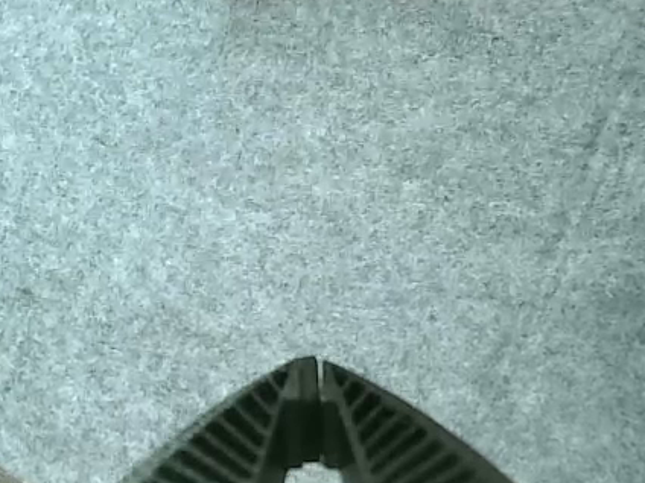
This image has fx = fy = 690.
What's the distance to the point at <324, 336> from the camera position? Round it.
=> 28 centimeters
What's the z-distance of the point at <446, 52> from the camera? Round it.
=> 28 centimeters
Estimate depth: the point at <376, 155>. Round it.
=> 29 centimeters
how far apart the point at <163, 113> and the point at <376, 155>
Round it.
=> 11 centimeters
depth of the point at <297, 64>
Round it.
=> 31 centimeters
